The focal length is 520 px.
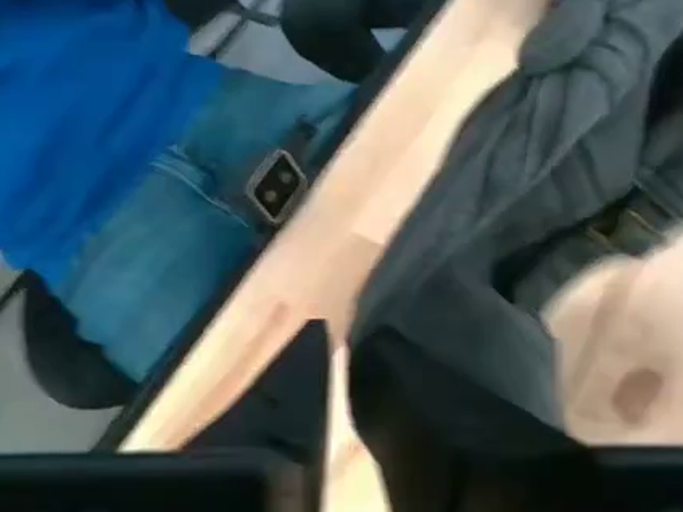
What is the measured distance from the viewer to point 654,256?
30.7 cm

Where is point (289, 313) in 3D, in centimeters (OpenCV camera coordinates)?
(-3.7, 4.0, 36.6)

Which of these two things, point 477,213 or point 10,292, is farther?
point 10,292

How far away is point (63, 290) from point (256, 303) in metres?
0.375

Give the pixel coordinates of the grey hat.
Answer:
(616, 153)

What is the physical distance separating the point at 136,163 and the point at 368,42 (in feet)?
1.831

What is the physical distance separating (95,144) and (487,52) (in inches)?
16.93

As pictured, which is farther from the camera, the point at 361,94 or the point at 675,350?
the point at 361,94

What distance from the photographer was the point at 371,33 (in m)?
0.987

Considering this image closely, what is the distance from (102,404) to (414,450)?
28.55 inches

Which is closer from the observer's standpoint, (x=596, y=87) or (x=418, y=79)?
(x=596, y=87)

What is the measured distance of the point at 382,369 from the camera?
9.0cm

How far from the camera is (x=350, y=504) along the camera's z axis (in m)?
0.290

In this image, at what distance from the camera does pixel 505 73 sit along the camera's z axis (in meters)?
0.411

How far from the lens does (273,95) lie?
25.21 inches

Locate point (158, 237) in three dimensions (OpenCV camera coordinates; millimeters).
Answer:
(-210, -21, 586)

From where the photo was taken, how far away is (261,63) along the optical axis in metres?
1.940

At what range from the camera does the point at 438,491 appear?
6.7 centimetres
